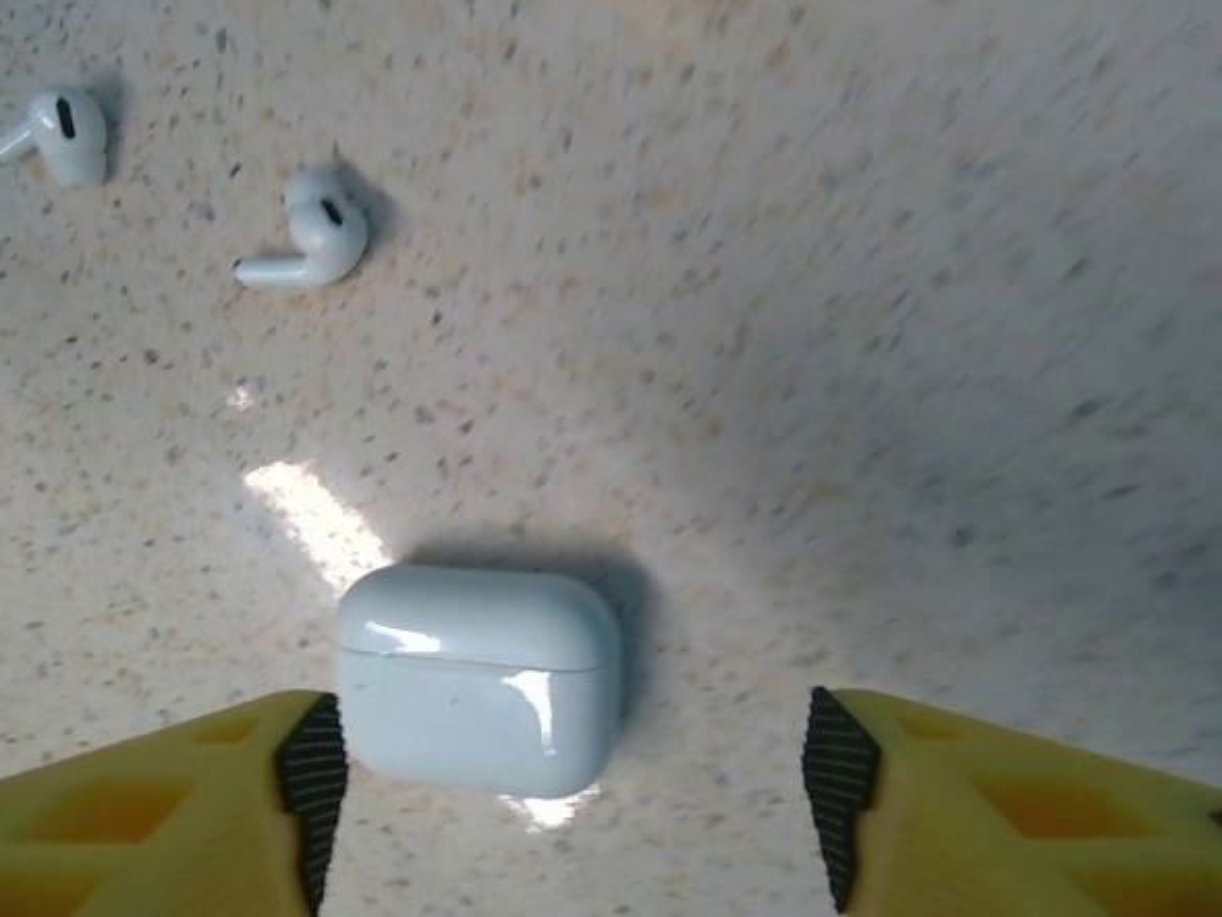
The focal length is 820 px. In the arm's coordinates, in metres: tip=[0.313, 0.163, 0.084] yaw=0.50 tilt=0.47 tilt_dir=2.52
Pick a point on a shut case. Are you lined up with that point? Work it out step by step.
Shut case: at (482, 681)
Spot straight below the gripper: (650, 580)
Gap right in the picture ≈ -0.029 m
Gap up in the picture ≈ -0.016 m
Picture right, in the arm's axes = (cos(yaw), sin(yaw)) = (cos(0.50), sin(0.50)) = (0.878, 0.479)
Picture up, in the arm's axes = (-sin(yaw), cos(yaw)) = (-0.479, 0.878)
Move = gap right * picture right + gap up * picture up = -0.029 * (0.878, 0.479) + (-0.016) * (-0.479, 0.878) = (-0.018, -0.028) m
New position = tip + move = (0.313, 0.163) + (-0.018, -0.028) = (0.295, 0.135) m
Length of the move = sqrt((-0.018)^2 + (-0.028)^2) = 0.033 m
Lined up (within 0.02 m)? 0.033 >= 0.02, so no
